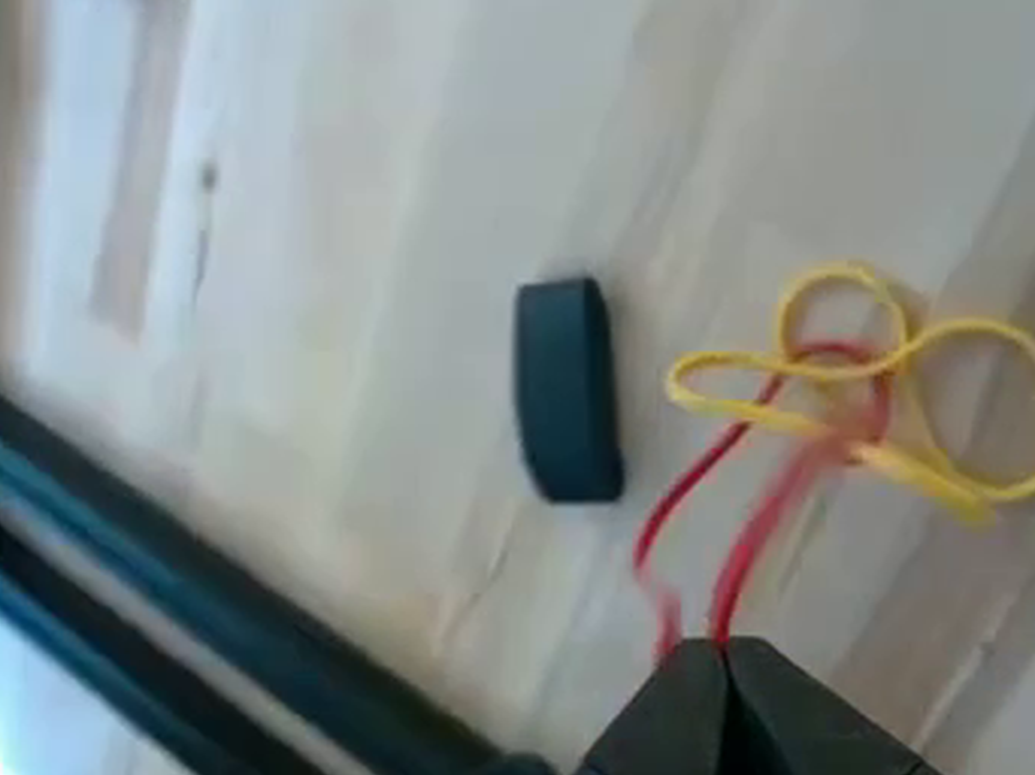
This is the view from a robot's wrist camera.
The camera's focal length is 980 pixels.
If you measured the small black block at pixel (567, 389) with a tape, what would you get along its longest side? about 5.5 cm
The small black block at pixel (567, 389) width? about 2.4 cm
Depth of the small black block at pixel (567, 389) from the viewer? about 23.7 cm
